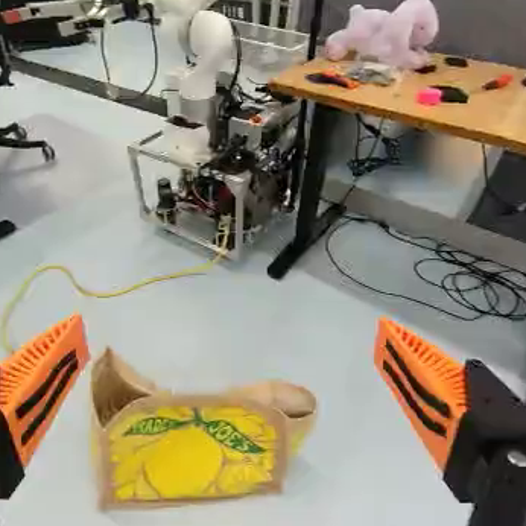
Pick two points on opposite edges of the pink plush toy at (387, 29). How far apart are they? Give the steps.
Physical size ≈ 23.6 cm
Opposite edges: (348, 24), (436, 36)
Apparent size = √((436 - 348)² + (36 - 24)²) = 89 px
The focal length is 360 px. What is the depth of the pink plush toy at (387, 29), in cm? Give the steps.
Distance = focal length × physical size / apparent size = 360 × 23.6 / 89 = 95.5 cm
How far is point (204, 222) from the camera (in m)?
1.486
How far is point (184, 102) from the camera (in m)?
1.121
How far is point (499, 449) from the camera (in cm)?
11.0
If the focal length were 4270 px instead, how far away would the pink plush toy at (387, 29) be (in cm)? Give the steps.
Distance = focal length × physical size / apparent size = 4270 × 23.6 / 89 = 1132.3 cm
